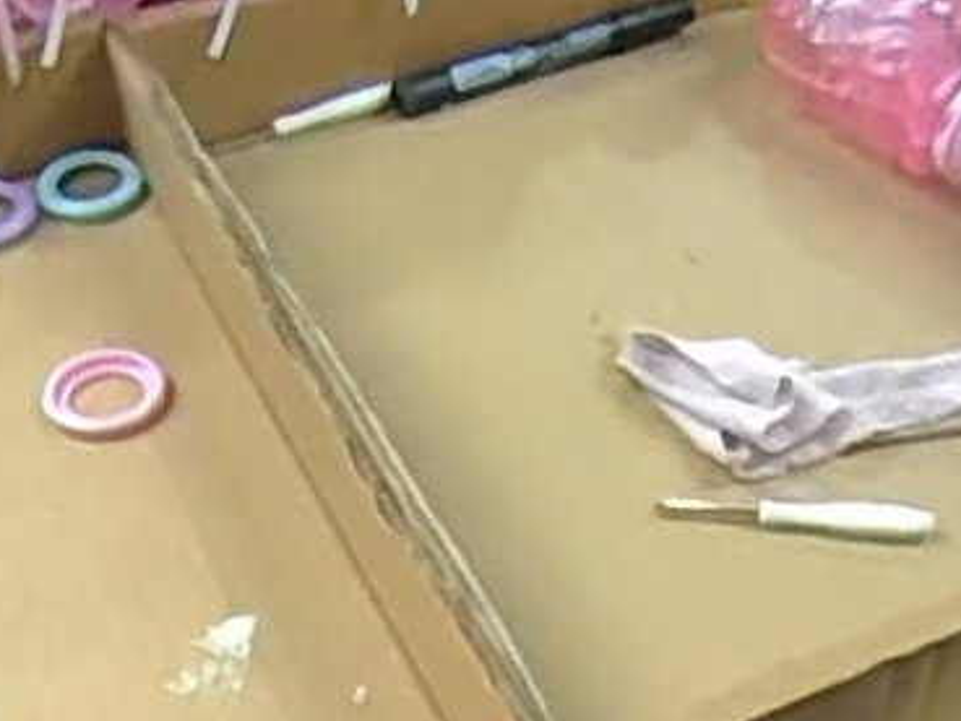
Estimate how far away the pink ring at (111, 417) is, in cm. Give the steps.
Edges: (39, 394), (173, 394)
Actual size ≈ 4.3 cm
Size in the image = 173 − 39 = 134 px
Focal length ≈ 1760 px
Depth = focal length × actual size ÷ size in the image = 1760 × 4.3 ÷ 134 = 56.5 cm
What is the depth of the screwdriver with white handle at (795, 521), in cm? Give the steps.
Edges: (656, 503), (937, 528)
Actual size ≈ 8.7 cm
Size in the image = √((937 − 656)² + (528 − 503)²) = 282 px
Depth = focal length × actual size ÷ size in the image = 1760 × 8.7 ÷ 282 = 54.3 cm
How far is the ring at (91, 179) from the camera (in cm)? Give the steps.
Edges: (33, 185), (148, 185)
Actual size ≈ 4.2 cm
Size in the image = 148 − 33 = 115 px
Depth = focal length × actual size ÷ size in the image = 1760 × 4.2 ÷ 115 = 64.3 cm
